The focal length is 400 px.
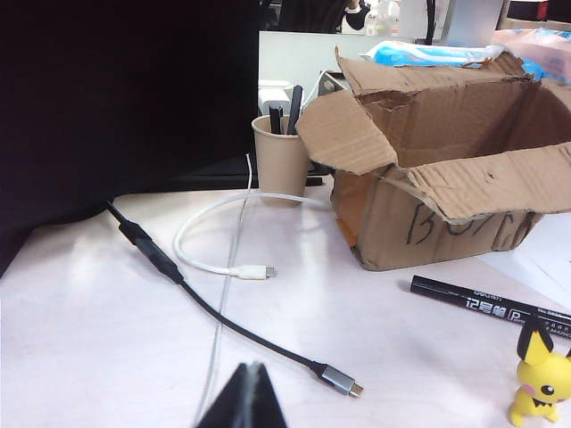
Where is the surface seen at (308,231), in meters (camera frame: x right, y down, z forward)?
(0.016, 0.018, 0.438)

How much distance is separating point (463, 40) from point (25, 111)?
1.825 ft

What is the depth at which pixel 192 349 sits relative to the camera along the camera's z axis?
291 mm

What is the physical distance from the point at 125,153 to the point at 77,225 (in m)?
0.113

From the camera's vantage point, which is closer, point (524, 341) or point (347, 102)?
point (524, 341)

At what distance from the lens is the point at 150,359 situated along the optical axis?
11.12 inches

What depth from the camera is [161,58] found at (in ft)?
1.142

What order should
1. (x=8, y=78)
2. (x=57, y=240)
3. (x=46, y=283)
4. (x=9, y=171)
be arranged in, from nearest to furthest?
(x=8, y=78) → (x=9, y=171) → (x=46, y=283) → (x=57, y=240)

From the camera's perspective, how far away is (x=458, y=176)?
0.284 meters

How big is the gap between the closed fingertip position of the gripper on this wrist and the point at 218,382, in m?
0.194

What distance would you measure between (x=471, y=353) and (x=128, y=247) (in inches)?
12.37

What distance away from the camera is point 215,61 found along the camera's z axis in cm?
39.1

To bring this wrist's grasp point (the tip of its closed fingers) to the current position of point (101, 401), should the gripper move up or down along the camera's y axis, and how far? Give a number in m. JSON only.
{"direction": "down", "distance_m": 0.078}

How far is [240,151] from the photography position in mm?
473

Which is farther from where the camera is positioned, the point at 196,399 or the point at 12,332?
the point at 12,332

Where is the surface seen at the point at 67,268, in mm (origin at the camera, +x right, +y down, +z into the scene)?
(-200, 48, 361)

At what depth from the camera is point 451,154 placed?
0.434m

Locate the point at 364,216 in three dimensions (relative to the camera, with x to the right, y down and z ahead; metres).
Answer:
(0.061, 0.001, 0.347)

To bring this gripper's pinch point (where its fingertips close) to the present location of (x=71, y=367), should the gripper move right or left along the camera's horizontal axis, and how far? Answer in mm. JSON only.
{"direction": "left", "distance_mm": 139}

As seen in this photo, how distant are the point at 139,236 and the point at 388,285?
0.765 ft

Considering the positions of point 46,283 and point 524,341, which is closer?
point 524,341

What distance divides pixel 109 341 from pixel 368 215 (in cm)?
22.2

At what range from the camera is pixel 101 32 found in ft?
0.997

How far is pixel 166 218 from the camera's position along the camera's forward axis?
1.451 feet

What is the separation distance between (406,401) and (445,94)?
274 mm

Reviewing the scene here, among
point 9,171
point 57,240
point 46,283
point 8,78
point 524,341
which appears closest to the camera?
point 524,341

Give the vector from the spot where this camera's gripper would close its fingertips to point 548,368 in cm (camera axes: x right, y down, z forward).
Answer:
(15.8, 5.2, 14.2)
